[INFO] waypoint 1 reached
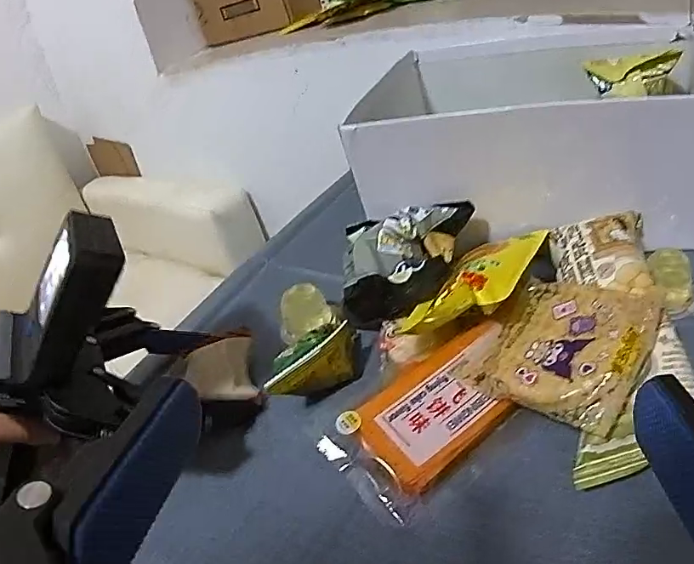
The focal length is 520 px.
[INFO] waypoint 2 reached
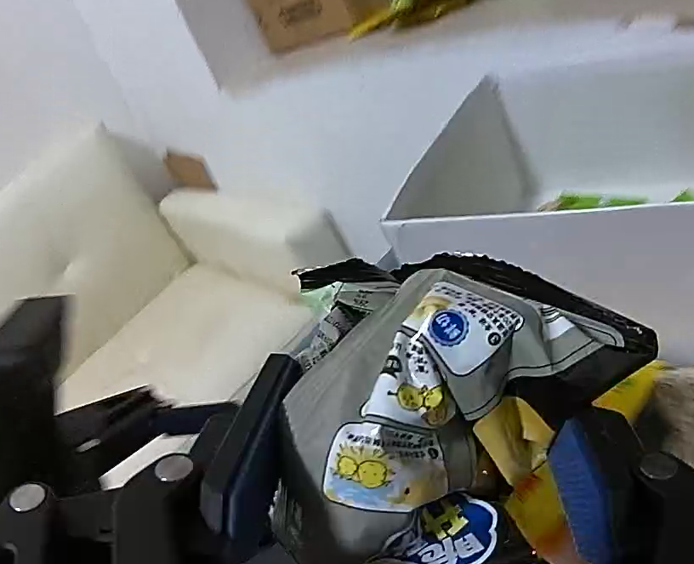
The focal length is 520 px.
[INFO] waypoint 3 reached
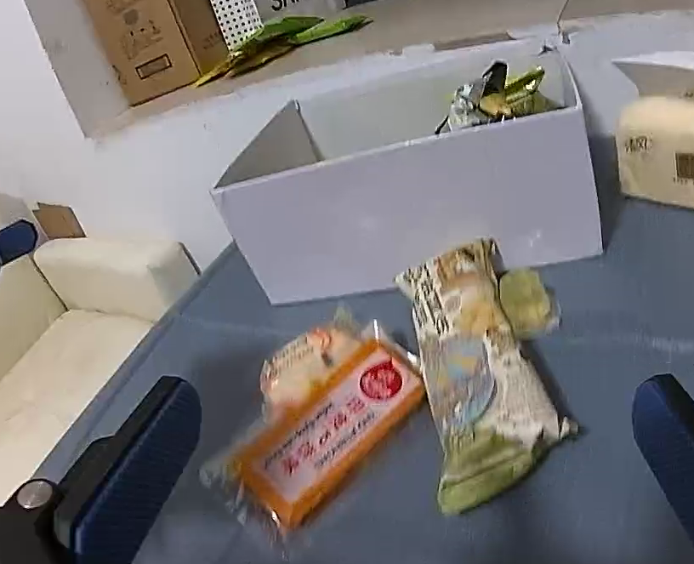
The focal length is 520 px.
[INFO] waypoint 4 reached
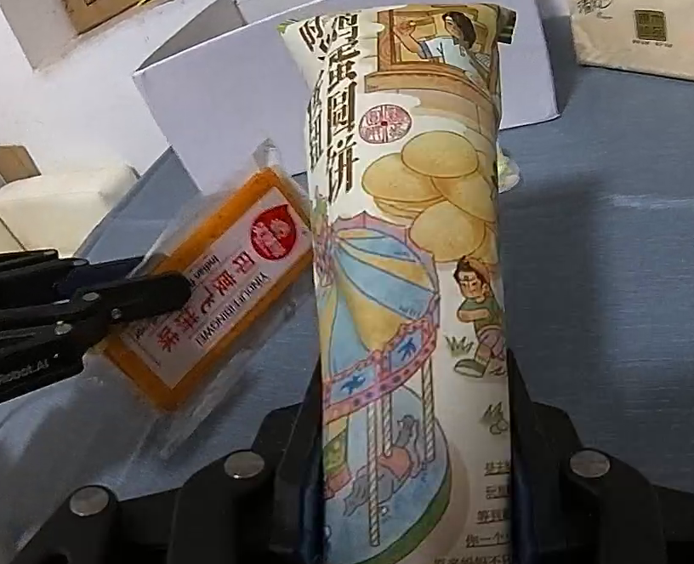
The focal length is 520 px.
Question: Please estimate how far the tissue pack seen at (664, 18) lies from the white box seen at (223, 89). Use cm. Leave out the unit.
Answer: 30.6

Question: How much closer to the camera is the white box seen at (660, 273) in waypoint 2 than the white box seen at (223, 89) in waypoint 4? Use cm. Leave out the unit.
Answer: 12.7

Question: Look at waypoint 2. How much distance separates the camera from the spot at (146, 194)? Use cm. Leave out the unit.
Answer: 134.3

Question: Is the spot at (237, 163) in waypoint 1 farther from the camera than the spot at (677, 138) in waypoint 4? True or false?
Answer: true

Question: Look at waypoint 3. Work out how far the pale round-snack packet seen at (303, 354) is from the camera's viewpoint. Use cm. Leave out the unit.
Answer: 36.2

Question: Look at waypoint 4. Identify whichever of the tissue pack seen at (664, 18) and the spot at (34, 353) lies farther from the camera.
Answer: tissue pack seen at (664, 18)

